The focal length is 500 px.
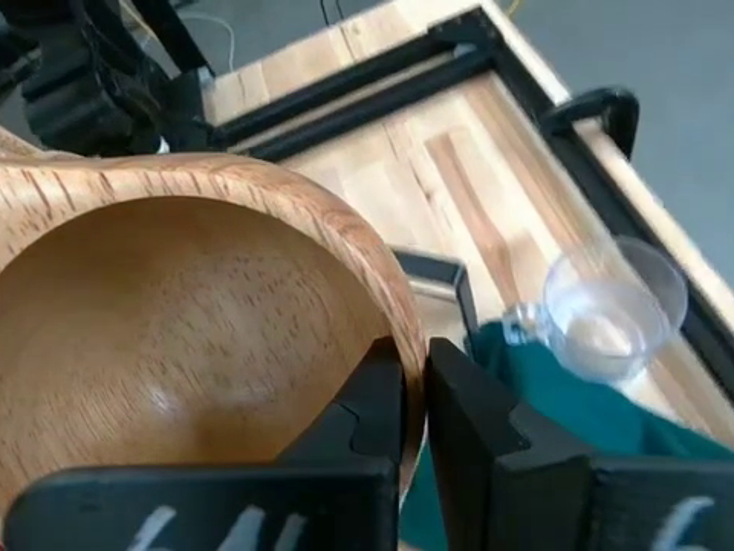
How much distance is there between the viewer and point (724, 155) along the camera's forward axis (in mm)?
1338

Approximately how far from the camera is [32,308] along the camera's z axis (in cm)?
11.1

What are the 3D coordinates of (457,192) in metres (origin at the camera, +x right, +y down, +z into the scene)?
(0.083, -0.075, 0.450)

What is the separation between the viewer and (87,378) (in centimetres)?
12.7

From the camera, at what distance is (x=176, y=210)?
11.2 cm

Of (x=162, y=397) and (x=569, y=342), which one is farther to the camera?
(x=569, y=342)

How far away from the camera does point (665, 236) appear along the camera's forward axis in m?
0.365

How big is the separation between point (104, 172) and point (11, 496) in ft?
0.265

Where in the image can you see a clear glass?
(610, 312)

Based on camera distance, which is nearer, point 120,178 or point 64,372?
point 120,178

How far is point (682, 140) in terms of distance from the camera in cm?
139.5

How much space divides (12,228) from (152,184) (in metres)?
0.028

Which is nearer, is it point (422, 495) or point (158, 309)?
point (158, 309)

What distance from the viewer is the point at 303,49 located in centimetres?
61.3

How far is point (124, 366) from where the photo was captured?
0.132 metres

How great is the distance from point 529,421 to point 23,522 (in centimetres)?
5.8

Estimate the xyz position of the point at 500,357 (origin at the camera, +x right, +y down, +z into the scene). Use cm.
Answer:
(8.8, 5.4, 32.7)

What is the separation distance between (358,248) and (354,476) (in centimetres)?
5.8
